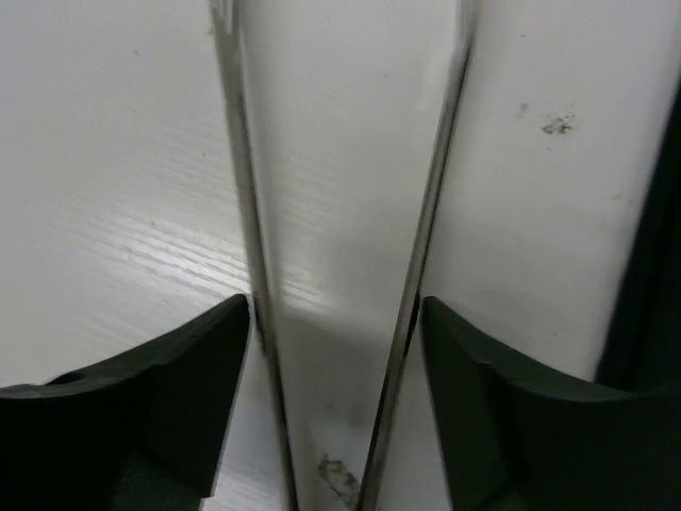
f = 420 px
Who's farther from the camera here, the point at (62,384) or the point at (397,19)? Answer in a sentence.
The point at (397,19) is further away.
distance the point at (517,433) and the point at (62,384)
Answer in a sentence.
That's roughly 0.076 metres.
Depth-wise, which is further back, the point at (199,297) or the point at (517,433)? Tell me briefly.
the point at (199,297)
